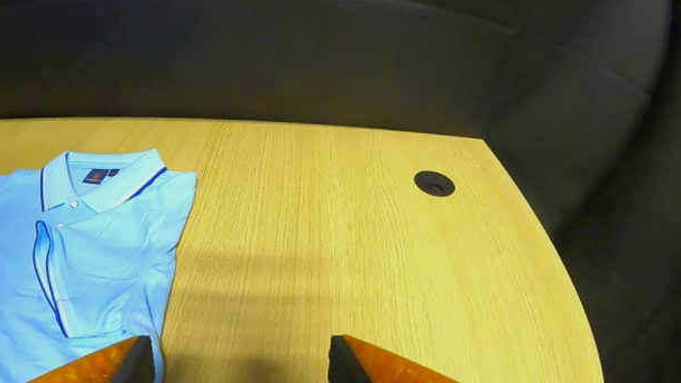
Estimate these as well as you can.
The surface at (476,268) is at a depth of 344 millimeters.
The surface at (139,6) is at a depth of 325 millimeters.
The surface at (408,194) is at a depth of 425 millimeters.
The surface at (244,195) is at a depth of 377 millimeters.
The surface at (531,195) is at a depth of 589 millimeters.
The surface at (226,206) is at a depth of 359 millimeters.
